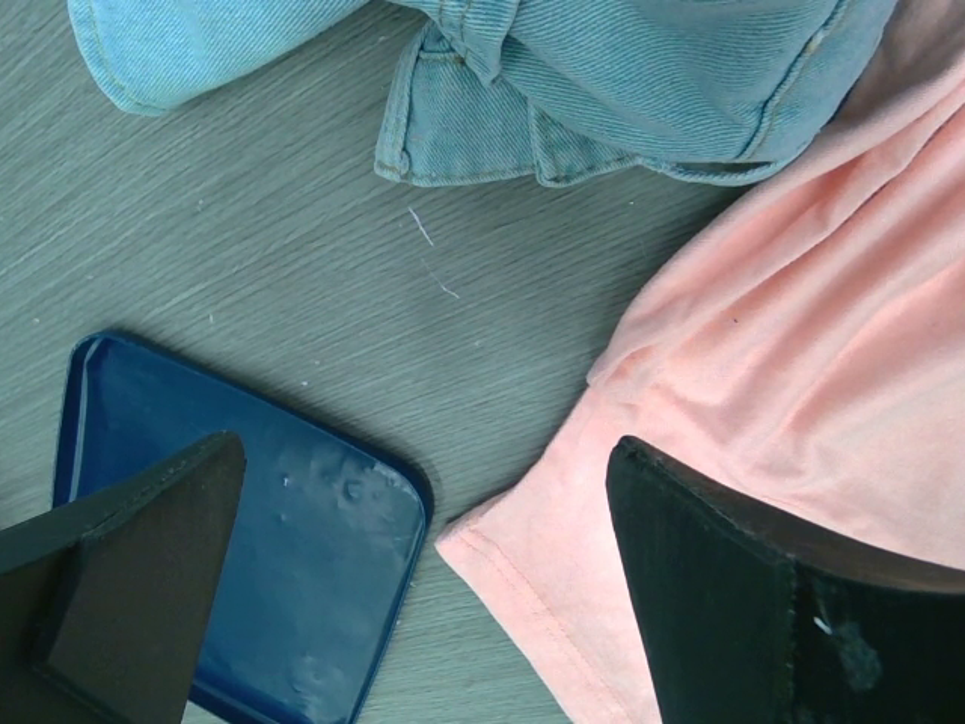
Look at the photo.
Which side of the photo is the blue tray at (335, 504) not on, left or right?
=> Right.
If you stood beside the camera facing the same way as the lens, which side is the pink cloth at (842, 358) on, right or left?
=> Right.
